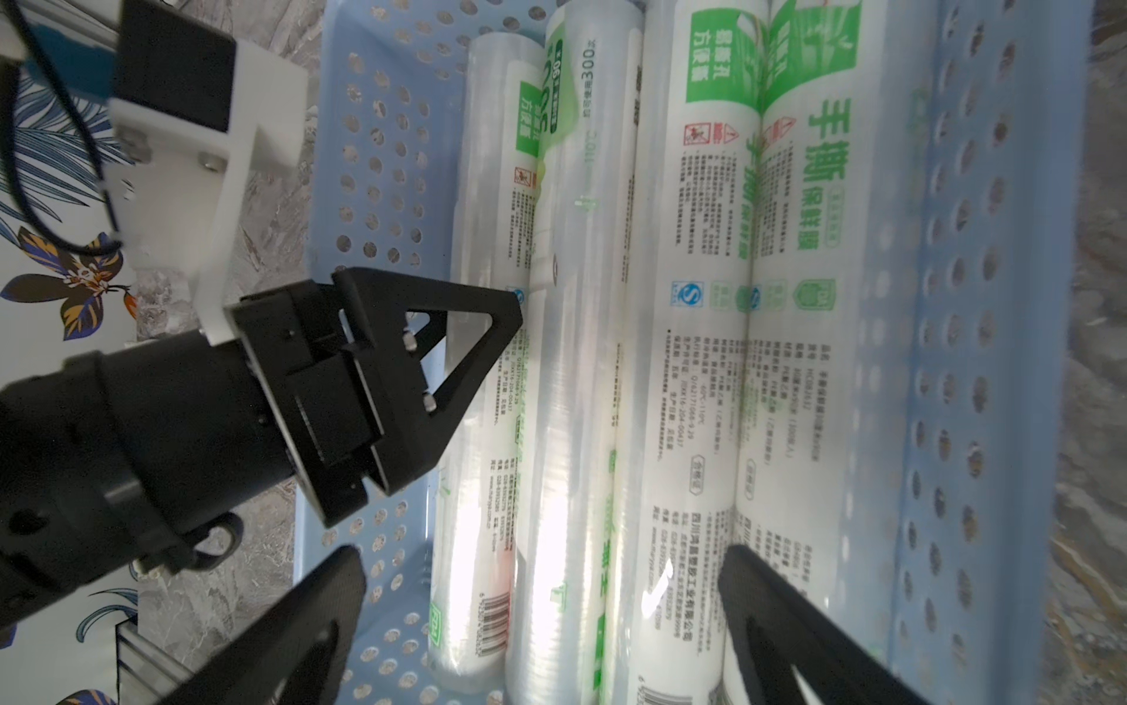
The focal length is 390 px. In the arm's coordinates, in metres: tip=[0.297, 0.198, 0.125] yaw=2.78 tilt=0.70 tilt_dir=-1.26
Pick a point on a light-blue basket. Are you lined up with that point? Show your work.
Light-blue basket: at (964, 625)
Where the gripper would land if lowered vertically: (630, 494)
Offset right in the image ≈ 0.087 m
Offset up in the image ≈ -0.011 m
Image right, in the arm's axes = (cos(yaw), sin(yaw)) = (cos(2.78), sin(2.78)) = (-0.935, 0.354)
Image up, in the arm's axes = (-sin(yaw), cos(yaw)) = (-0.354, -0.935)
Move = offset right × image right + offset up × image up = 0.087 × (-0.935, 0.354) + (-0.011) × (-0.354, -0.935) = (-0.077, 0.041) m
Goal = tip + move = (0.297, 0.198) + (-0.077, 0.041) = (0.220, 0.239) m
Distance to move = √((-0.077)² + 0.041²) = 0.087 m
Lined up (within 0.02 m)? 0.087 ≥ 0.02, so no
